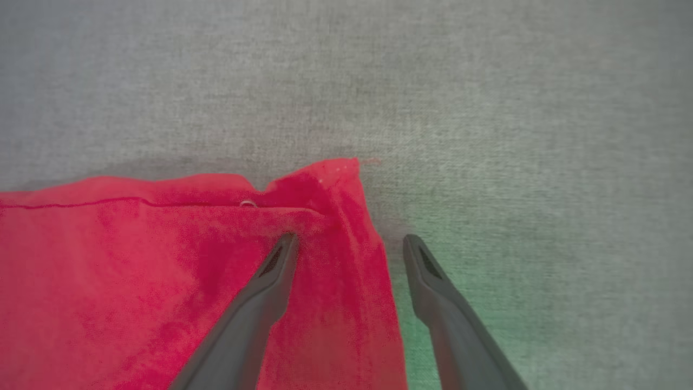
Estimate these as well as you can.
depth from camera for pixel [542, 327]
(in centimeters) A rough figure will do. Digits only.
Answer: 11
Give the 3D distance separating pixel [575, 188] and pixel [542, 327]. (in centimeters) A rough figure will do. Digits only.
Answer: 6
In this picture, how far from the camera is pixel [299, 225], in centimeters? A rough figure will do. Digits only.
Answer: 11
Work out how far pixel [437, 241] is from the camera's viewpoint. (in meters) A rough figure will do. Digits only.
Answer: 0.11
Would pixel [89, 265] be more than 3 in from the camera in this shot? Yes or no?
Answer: yes
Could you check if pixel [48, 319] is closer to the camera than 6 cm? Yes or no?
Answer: no
